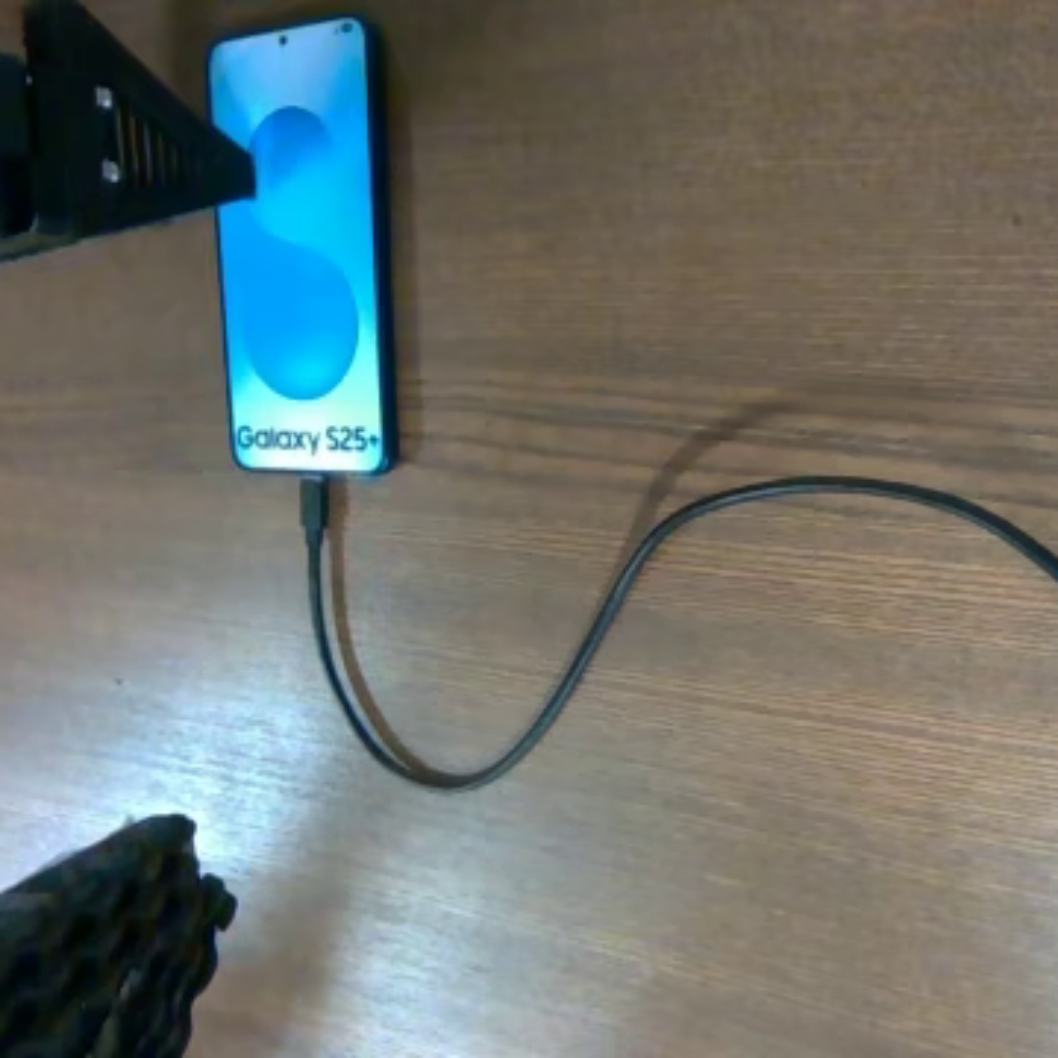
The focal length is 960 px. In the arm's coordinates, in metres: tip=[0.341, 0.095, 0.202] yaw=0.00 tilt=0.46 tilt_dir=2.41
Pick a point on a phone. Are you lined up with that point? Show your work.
Phone: at (298, 77)
Spot straight below the gripper: (908, 560)
Offset right in the image: about -0.216 m
Offset up in the image: about 0.162 m
Image right, in the arm's axes = (cos(yaw), sin(yaw)) = (cos(0.00), sin(0.00)) = (1.000, 0.000)
Image up, in the arm's axes = (-sin(yaw), cos(yaw)) = (0.000, 1.000)
Move = offset right * image right + offset up * image up = -0.216 * (1.000, 0.000) + 0.162 * (0.000, 1.000) = (-0.216, 0.162) m
Target = tip + move = (0.341, 0.095) + (-0.216, 0.162) = (0.125, 0.257) m
Distance to move = sqrt((-0.216)^2 + 0.162^2) = 0.270 m
Lined up (within 0.02 m)? 0.270 >= 0.02, so no
